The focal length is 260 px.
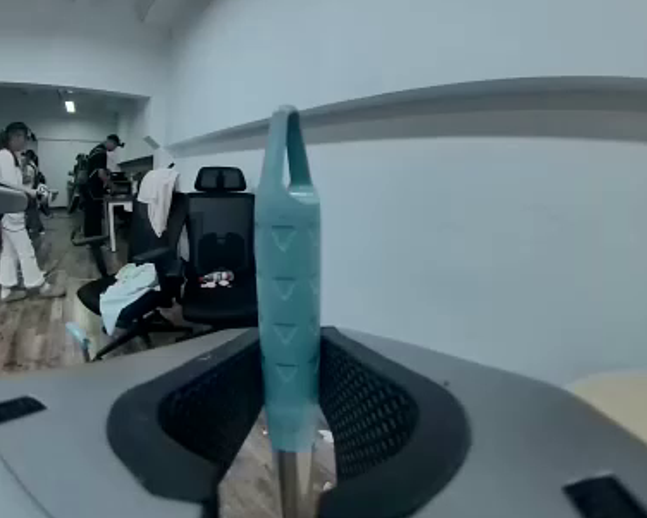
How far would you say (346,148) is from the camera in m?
1.211

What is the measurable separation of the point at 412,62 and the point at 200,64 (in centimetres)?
208.2

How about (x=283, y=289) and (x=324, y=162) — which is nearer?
(x=283, y=289)

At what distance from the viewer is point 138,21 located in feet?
6.215

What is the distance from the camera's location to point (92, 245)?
1.279 meters

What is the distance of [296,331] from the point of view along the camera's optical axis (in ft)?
0.286

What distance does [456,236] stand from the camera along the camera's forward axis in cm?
97.7

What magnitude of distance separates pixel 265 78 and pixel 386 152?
0.883m

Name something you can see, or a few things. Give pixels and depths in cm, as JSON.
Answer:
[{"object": "broom handle", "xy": [286, 265], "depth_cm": 8.0}]

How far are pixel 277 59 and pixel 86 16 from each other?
2956 mm

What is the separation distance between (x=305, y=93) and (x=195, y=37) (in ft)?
6.393

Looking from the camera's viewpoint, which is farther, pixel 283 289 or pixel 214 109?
pixel 214 109

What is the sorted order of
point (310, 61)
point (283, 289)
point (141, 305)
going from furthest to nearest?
point (141, 305)
point (310, 61)
point (283, 289)

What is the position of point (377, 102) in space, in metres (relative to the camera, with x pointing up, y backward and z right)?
(0.665, -0.986, 0.251)

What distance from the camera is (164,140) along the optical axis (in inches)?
103.54

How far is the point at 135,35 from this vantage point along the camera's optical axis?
1945mm

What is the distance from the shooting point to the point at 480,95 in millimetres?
774

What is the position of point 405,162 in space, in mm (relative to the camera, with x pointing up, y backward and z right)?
(399, -1040, 357)
